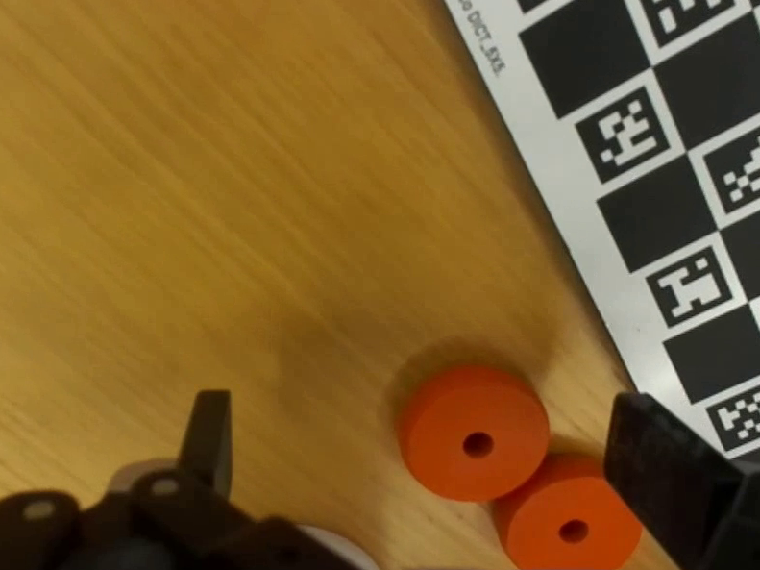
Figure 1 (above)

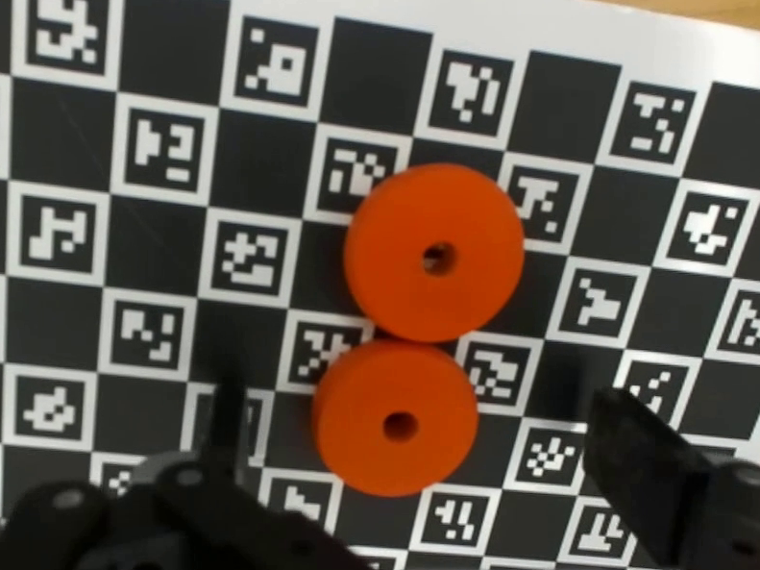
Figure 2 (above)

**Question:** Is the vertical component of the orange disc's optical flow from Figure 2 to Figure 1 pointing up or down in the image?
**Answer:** Down.

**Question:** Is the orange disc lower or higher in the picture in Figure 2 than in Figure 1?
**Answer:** Higher.

